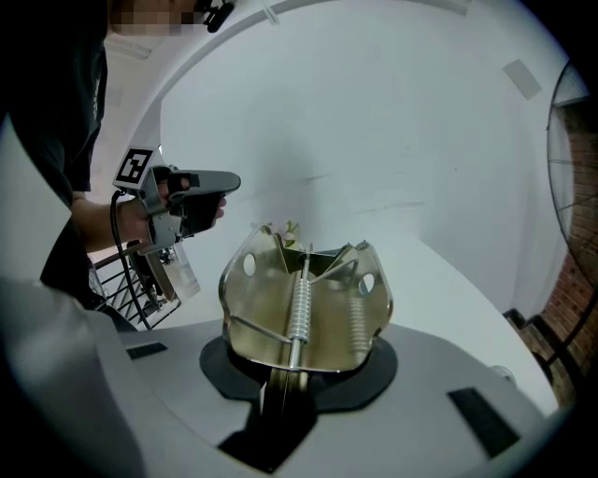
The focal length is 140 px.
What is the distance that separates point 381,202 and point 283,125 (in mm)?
485

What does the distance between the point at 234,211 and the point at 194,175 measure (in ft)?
1.770

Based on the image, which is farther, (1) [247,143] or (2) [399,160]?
(1) [247,143]

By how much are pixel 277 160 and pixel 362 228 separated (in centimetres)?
43.6

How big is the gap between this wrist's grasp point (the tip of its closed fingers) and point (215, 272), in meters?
0.939

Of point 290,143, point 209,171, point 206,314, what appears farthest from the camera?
point 290,143

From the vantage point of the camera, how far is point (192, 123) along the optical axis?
555mm

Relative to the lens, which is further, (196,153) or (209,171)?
(196,153)

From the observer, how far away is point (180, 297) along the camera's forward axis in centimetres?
165.7

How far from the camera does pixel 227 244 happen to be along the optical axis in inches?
28.75

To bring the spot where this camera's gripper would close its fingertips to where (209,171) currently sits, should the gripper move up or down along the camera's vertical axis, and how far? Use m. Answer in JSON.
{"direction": "up", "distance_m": 0.149}

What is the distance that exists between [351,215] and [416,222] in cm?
25.5

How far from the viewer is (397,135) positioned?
37.8 centimetres

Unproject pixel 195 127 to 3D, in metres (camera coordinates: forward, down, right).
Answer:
(0.558, -0.621, -0.591)

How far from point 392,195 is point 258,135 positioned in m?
0.593

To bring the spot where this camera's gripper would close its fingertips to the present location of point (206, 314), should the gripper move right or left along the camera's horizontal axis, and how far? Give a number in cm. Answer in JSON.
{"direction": "left", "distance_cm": 26.1}

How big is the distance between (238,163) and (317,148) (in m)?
0.364

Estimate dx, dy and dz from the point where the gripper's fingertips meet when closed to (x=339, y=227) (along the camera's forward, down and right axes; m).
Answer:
(0.435, -0.095, 0.157)

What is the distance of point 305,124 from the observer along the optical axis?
45.5 cm

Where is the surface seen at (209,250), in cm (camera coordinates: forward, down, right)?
(79.5, 7.9, -57.4)

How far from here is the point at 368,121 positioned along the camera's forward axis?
0.391 meters

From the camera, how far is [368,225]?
50.7 cm

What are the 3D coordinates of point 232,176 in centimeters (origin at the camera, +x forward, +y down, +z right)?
(19.6, -9.5, -10.7)

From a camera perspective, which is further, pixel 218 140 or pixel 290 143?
pixel 218 140

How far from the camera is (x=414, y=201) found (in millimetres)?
430

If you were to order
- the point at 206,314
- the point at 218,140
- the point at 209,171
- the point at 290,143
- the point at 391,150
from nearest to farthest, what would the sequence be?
the point at 209,171 < the point at 206,314 < the point at 391,150 < the point at 290,143 < the point at 218,140

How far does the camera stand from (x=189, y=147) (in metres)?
0.610
